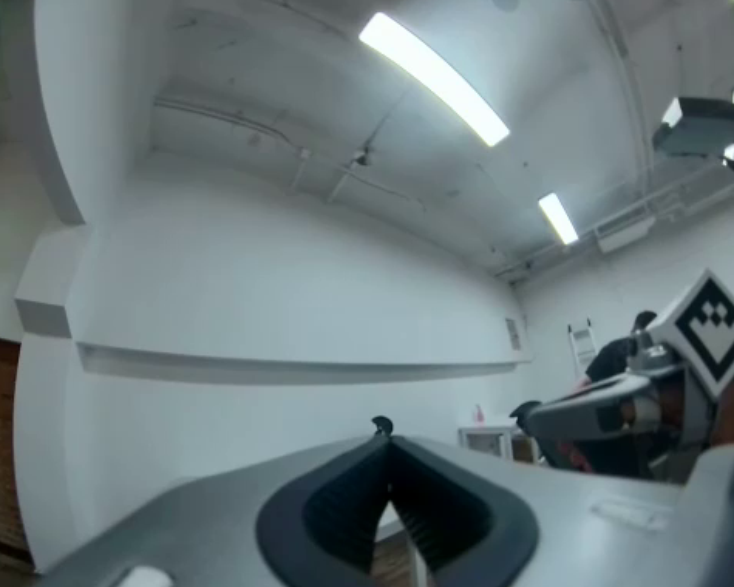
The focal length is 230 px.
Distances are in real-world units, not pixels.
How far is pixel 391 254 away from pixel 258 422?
194.2cm

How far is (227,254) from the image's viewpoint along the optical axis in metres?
1.51

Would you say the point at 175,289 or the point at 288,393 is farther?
the point at 288,393

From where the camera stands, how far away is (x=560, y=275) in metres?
3.52

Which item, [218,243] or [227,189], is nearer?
[218,243]

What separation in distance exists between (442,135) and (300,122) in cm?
125.8

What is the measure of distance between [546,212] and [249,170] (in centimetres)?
297.5

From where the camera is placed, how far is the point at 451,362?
89.37 inches

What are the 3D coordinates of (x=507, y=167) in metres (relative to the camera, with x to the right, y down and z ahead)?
(1.512, -1.443, 2.228)

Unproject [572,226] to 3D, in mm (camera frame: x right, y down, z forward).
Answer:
(2488, -918, 2278)

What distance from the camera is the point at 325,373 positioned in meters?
1.67

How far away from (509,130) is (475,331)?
2.21m

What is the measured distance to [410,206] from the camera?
2.48m

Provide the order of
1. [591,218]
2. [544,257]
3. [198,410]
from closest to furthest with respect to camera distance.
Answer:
[198,410] → [591,218] → [544,257]

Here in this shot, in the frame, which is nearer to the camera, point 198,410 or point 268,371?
point 198,410

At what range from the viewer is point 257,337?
1390 mm

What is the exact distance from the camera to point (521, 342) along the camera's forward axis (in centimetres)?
349.5

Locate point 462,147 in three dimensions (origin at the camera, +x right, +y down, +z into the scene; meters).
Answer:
(0.913, -1.474, 2.068)

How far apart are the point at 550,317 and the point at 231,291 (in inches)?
184.38

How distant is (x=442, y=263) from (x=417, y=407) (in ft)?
6.04

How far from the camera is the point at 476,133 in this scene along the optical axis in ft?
4.83

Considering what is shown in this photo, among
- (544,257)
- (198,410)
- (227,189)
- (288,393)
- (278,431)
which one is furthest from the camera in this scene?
(544,257)

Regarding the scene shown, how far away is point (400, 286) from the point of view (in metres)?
2.32
